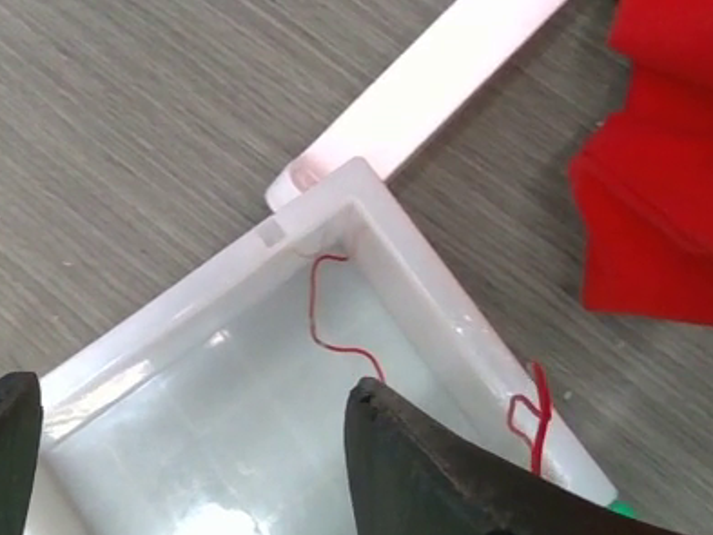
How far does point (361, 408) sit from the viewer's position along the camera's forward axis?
128 mm

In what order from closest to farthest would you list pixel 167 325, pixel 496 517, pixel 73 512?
pixel 496 517, pixel 167 325, pixel 73 512

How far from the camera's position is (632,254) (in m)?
0.244

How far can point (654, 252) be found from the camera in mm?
233

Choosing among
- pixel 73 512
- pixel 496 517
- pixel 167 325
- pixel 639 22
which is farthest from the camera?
pixel 73 512

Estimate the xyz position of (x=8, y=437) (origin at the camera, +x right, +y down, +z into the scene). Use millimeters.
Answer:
(-52, 26, 110)

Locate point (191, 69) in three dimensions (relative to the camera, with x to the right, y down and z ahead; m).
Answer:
(-0.068, -0.081, 0.317)

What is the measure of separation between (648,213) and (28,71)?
24.3 centimetres

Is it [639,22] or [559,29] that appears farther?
[559,29]

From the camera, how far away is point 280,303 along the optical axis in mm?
306

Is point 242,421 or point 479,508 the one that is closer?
point 479,508

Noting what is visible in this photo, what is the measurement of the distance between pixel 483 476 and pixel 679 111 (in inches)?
6.74

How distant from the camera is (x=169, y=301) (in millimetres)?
228

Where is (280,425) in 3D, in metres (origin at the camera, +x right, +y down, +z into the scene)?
(-0.030, 0.061, 0.299)

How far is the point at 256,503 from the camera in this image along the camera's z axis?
295 millimetres

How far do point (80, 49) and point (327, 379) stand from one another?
170 millimetres

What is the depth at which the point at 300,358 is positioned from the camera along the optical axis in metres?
0.303

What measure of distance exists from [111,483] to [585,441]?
179 mm

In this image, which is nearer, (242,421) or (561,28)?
(242,421)

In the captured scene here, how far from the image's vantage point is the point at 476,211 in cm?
31.7

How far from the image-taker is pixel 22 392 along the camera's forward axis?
121 mm

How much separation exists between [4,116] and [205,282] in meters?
0.146

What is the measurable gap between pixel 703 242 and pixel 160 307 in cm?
13.8
